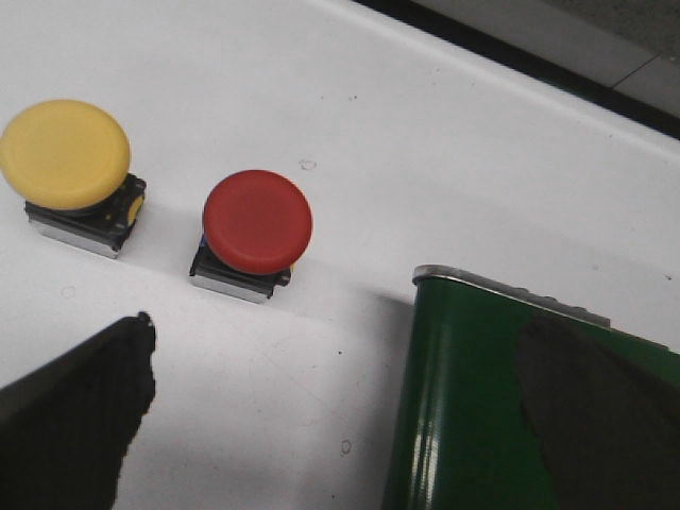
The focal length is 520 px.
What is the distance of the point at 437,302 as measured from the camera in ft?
0.66

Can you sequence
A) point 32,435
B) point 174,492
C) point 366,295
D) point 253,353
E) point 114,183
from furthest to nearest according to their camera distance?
point 366,295 → point 253,353 → point 174,492 → point 114,183 → point 32,435

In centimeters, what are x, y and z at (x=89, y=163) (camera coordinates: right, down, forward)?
(-8.2, -2.2, 17.1)

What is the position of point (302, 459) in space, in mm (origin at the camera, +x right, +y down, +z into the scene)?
(-17, 101, 233)

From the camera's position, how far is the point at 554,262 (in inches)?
12.02

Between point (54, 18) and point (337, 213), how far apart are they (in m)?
0.17

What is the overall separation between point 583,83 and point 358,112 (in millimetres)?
170

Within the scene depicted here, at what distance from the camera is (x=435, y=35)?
13.38 inches

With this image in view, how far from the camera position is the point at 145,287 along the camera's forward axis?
0.24 metres

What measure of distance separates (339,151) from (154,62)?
0.11 meters

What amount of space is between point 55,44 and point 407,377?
22.9 cm

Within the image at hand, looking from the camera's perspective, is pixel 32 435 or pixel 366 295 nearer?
pixel 32 435

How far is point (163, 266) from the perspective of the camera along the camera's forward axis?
0.792 feet

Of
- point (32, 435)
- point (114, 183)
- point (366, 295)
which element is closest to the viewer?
point (32, 435)

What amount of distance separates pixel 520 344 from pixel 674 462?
0.04 m

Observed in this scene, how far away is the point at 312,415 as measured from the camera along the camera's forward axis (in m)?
0.24

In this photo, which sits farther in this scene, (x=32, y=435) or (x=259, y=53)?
(x=259, y=53)

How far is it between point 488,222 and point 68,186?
0.22 m

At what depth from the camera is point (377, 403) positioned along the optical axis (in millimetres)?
251

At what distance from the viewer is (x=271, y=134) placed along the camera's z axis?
0.909 feet

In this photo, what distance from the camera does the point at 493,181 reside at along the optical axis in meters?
0.31

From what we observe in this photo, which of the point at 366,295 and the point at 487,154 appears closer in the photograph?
the point at 366,295

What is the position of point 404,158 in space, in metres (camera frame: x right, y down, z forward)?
(0.036, -0.041, 0.296)
